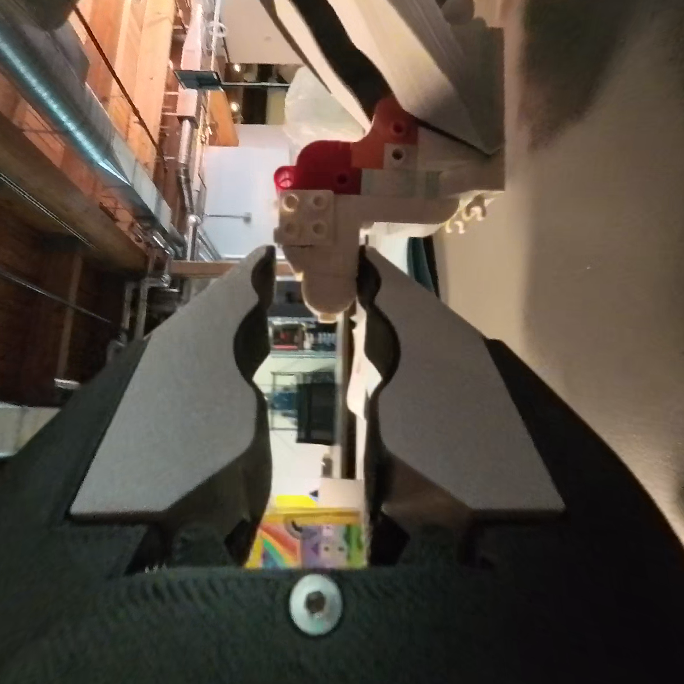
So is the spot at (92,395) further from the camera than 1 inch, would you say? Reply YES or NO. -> YES.
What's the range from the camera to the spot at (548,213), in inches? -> 5.0 inches from the camera.
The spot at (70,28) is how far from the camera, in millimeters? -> Close to 2817 millimeters.
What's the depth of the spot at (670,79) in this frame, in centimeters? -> Somewhere near 8.2 centimeters.
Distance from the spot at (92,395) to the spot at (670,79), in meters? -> That's roughly 0.121 meters.
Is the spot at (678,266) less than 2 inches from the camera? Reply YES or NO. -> NO.
